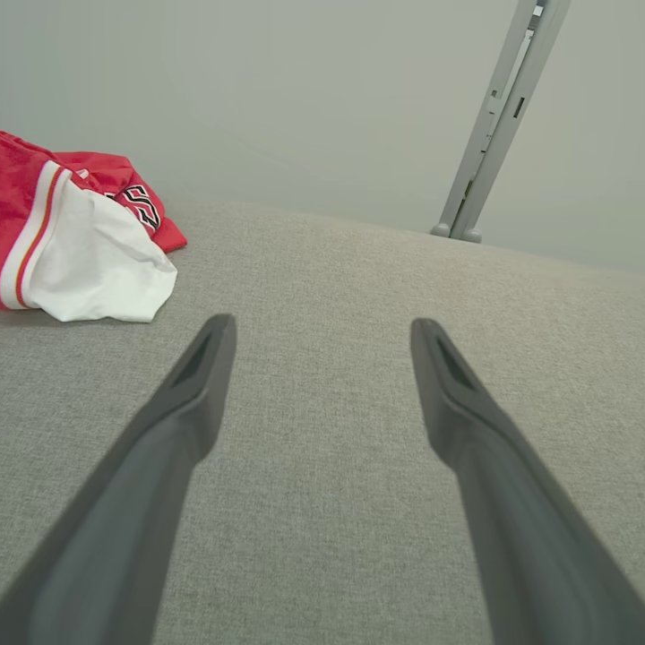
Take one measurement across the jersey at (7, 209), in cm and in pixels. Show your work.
True size ~ 11.9 cm
Endpoints: (7, 133), (9, 309)
Size in pixels = sqrt((9 - 7)**2 + (309 - 133)**2) = 176 px
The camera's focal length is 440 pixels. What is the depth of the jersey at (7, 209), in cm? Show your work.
Distance = focal length * true size / size in pixels = 440 * 11.9 / 176 = 29.8 cm
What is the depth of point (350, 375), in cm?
29.9
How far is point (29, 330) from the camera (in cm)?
28.7
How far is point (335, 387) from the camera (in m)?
0.288
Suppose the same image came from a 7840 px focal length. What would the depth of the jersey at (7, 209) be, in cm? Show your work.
Distance = focal length * true size / size in pixels = 7840 * 11.9 / 176 = 530.1 cm
